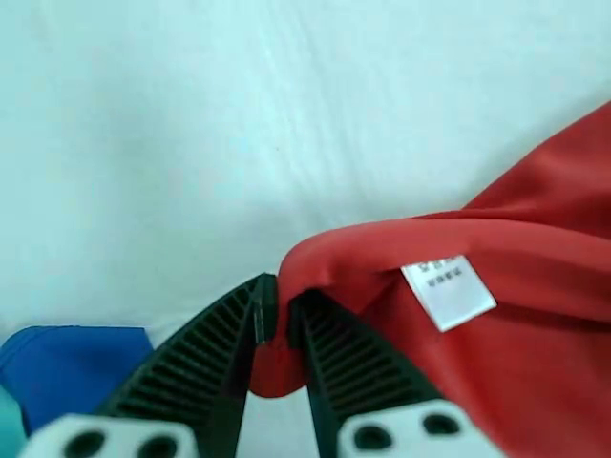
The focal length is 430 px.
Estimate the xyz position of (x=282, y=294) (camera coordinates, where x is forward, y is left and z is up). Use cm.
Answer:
(12.6, 0.7, -1.9)

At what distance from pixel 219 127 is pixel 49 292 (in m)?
0.120

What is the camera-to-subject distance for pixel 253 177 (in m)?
0.171

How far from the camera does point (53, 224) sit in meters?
0.206

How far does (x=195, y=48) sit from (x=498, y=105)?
0.118 metres

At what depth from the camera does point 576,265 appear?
12.8 cm

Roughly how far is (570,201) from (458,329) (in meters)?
0.051

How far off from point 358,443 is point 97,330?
0.158 meters

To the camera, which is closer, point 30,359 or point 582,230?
point 582,230

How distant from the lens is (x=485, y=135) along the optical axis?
0.144 m

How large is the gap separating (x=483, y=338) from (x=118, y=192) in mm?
159

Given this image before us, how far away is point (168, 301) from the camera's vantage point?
0.188 meters

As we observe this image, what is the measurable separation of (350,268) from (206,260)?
75 mm

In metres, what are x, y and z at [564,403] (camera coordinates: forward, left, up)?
(0.138, -0.083, -0.055)

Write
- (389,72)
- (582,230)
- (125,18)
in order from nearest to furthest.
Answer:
(582,230)
(389,72)
(125,18)

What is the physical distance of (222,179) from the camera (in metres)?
0.176

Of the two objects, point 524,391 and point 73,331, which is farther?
point 73,331

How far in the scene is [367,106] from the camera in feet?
0.509

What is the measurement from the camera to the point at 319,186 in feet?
0.535

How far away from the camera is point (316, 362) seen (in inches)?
3.72

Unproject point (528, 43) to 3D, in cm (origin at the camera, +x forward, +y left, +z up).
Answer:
(13.7, -7.1, 5.9)

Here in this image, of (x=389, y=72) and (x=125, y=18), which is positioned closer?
(x=389, y=72)

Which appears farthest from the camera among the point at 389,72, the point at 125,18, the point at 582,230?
the point at 125,18
